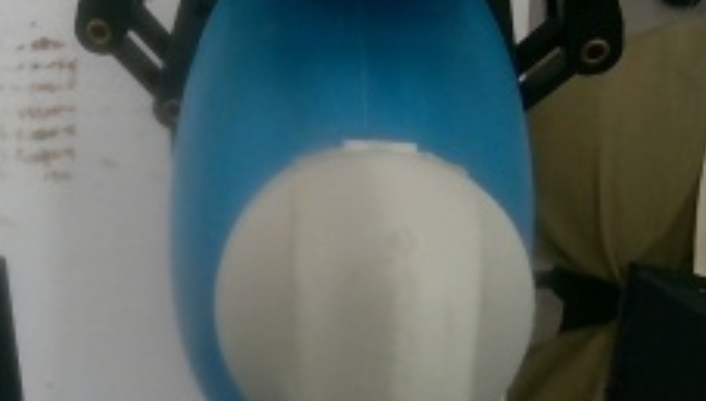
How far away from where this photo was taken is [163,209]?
0.33 m

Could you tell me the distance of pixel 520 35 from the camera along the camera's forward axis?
354 millimetres

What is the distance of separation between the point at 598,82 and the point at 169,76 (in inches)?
15.21

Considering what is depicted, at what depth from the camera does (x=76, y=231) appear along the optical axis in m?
0.32

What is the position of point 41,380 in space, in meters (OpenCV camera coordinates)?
(-0.159, 0.092, 0.321)

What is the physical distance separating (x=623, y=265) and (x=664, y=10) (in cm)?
65.2

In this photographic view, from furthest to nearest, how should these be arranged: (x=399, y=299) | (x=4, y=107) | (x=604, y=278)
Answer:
(x=604, y=278), (x=4, y=107), (x=399, y=299)

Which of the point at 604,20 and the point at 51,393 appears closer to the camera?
the point at 604,20

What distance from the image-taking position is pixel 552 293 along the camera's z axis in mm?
539

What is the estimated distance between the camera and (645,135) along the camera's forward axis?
45.8 centimetres

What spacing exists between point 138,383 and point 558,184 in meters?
0.31

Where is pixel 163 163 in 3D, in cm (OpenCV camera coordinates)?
(-9.6, -1.9, 33.1)

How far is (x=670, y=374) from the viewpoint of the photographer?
8.9cm

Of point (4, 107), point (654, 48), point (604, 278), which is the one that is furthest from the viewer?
point (604, 278)

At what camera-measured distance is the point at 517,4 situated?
35.6 centimetres

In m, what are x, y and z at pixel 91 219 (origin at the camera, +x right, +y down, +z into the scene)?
(-0.132, 0.009, 0.326)

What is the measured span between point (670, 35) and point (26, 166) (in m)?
0.41

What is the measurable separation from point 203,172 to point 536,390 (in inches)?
16.38

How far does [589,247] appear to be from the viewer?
495 mm

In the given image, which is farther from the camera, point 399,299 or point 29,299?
point 29,299

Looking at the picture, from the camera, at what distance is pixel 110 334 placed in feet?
1.07

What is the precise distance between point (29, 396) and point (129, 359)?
5.6 cm
